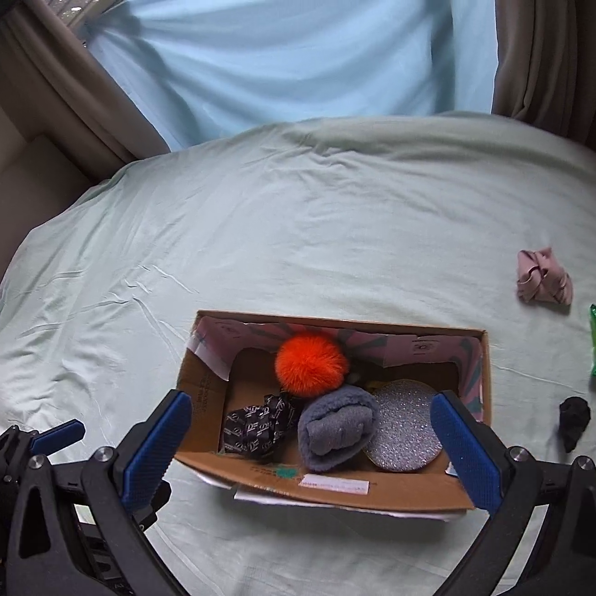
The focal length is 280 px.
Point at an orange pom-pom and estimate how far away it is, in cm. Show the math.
Location: (311, 365)
Edge pixels: (277, 380), (341, 348)
Span in pixels = sqrt((341 - 277)**2 + (380 - 348)**2) = 72 px
Real span ~ 7.2 cm
Distance from the camera = focal length * real span / span in pixels = 280 * 7.2 / 72 = 28.0 cm
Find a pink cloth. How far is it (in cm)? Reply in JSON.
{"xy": [544, 278], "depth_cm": 27.9}
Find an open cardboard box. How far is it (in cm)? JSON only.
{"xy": [401, 498], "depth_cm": 19.9}
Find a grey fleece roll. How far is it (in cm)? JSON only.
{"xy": [337, 429], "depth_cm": 24.5}
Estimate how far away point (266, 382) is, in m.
0.354
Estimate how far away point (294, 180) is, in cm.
50.8
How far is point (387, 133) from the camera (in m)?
0.461
